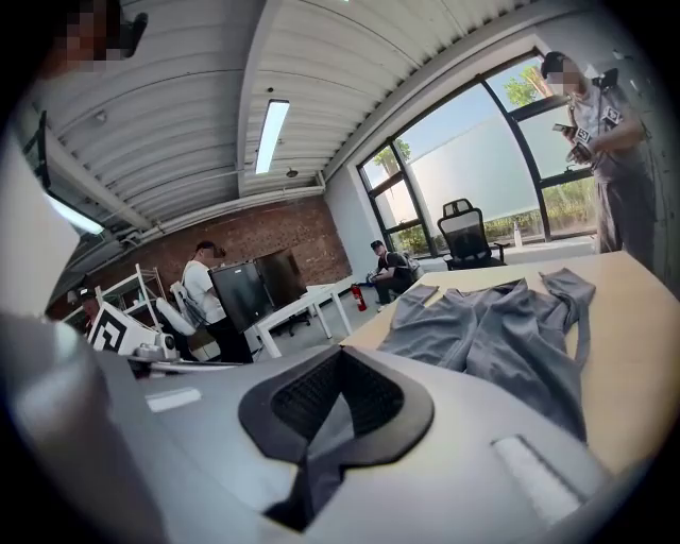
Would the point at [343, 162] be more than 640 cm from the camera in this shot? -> no
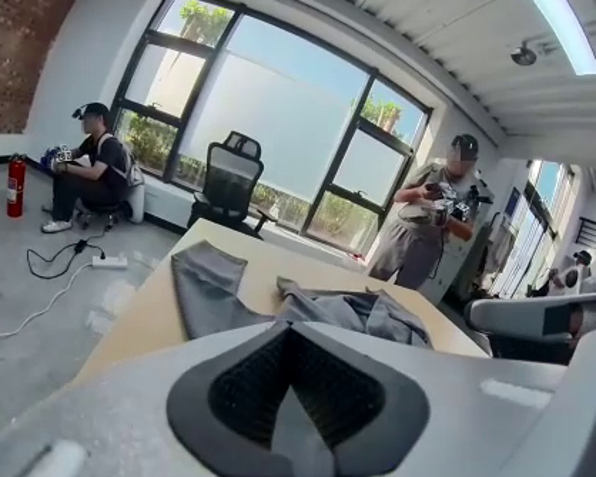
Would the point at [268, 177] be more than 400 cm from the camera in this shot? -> no
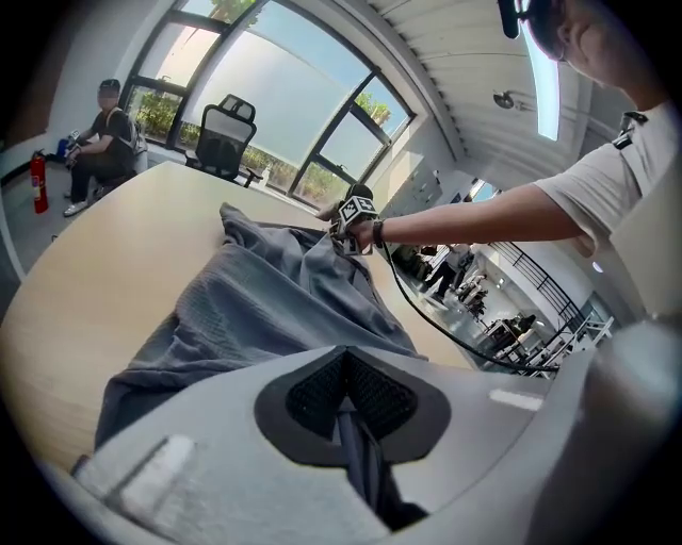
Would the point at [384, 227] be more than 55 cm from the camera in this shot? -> no
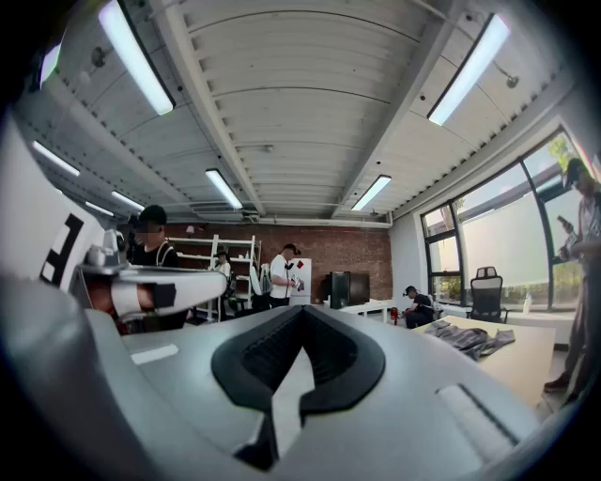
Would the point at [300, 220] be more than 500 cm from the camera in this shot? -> no
